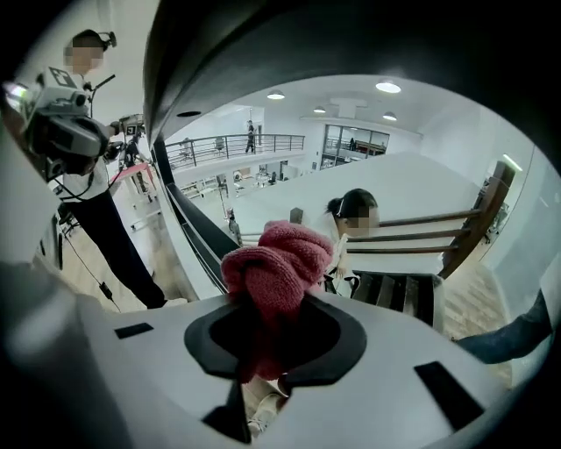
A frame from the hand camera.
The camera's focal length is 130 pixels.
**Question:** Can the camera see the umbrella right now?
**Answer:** No.

